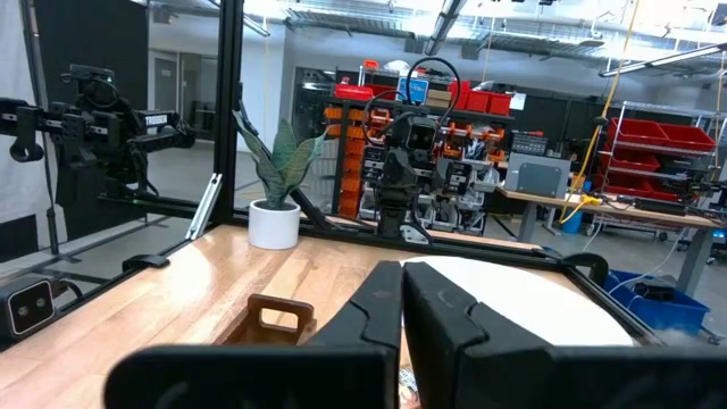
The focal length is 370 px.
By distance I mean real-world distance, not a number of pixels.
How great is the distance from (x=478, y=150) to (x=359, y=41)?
332.3 cm

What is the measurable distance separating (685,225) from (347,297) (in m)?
2.52

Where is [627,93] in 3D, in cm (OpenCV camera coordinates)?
(339.0, -145.7, 471.2)

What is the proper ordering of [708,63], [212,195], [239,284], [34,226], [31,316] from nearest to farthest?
[31,316]
[239,284]
[212,195]
[34,226]
[708,63]

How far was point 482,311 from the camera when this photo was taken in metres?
0.07

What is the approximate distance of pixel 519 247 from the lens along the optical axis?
850mm

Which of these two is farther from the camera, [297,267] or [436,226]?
[436,226]

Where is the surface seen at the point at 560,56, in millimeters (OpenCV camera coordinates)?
(2464, -1897, 4611)

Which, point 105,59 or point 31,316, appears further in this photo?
point 105,59

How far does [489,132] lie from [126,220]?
107.67 inches

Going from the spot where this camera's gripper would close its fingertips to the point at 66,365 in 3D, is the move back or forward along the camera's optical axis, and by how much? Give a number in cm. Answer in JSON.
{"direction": "forward", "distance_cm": 23.0}

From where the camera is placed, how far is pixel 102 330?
0.39 m

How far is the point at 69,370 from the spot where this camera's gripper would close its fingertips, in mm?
381

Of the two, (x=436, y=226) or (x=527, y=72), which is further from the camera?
(x=527, y=72)

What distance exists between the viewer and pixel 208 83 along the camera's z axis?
4446 millimetres

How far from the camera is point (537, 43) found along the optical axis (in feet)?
15.17

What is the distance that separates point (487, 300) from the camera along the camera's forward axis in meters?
0.58

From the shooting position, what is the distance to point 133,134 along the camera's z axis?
756 mm

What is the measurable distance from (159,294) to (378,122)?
6.915 ft

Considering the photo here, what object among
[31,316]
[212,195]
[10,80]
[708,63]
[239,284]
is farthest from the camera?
[708,63]

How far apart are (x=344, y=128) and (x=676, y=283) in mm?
2615

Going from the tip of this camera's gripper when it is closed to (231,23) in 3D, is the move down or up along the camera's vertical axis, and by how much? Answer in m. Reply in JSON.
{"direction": "up", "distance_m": 0.366}

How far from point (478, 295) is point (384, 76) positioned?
3779 mm

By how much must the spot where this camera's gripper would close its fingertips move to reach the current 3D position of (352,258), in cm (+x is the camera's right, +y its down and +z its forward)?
(-3.5, 7.9, 58.1)

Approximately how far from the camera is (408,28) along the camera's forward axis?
15.425ft

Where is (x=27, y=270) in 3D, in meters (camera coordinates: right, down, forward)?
(-1.896, 0.363, 2.044)

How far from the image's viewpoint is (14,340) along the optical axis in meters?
0.35
